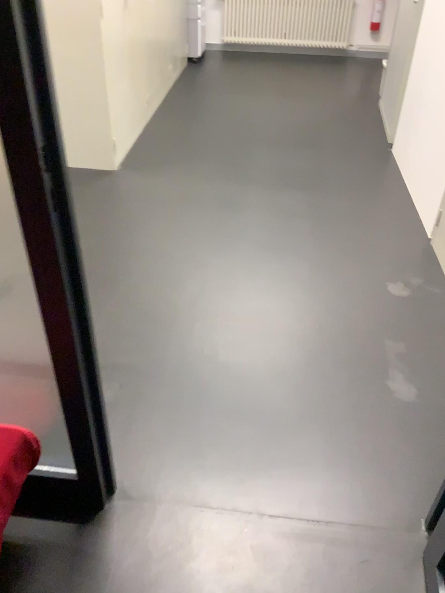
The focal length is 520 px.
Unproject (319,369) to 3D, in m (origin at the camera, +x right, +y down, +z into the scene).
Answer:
(0.37, 0.28, 1.99)

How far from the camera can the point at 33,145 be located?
88 cm

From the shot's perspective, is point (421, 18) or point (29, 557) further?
point (421, 18)

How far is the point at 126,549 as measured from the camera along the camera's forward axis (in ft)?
4.64

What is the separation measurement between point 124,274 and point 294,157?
178cm

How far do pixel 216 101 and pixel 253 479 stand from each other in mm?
3855

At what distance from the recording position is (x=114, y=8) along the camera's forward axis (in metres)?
3.13

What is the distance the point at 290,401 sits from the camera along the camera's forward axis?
1.86m

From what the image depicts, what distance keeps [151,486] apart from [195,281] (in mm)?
1075

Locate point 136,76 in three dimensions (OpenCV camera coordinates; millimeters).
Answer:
(-661, -1690, 3970)

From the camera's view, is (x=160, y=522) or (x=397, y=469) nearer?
(x=160, y=522)

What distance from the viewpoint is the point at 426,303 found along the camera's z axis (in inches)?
92.4

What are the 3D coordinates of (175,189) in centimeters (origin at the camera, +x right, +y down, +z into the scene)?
(-29, -66, 320)

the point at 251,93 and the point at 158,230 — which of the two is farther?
the point at 251,93

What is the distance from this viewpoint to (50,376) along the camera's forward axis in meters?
1.41

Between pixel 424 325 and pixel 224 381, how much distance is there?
91cm

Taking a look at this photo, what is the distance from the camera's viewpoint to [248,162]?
11.7ft

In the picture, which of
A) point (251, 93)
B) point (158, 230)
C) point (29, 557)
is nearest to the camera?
point (29, 557)

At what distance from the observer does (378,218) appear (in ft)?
9.77

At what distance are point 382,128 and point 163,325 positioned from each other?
2.81 metres

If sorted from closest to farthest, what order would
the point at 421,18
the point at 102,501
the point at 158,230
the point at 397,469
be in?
the point at 102,501
the point at 397,469
the point at 158,230
the point at 421,18

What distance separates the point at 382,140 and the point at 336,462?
9.86ft

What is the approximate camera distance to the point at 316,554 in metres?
1.42
